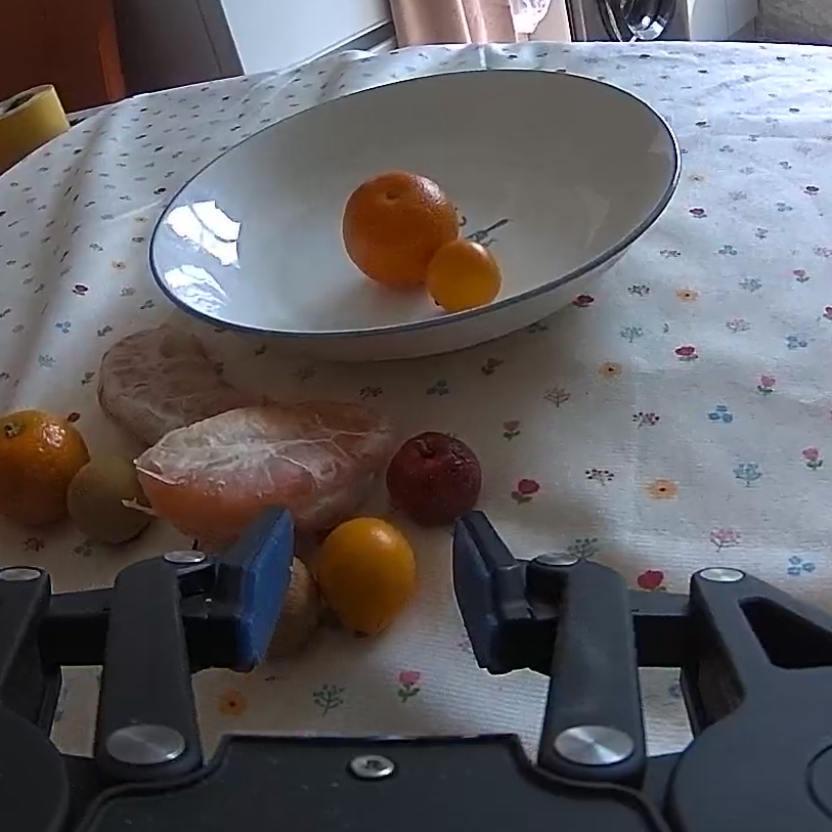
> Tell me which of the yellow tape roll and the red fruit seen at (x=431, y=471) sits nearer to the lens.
red fruit
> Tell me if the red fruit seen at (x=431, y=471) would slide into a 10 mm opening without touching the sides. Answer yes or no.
No.
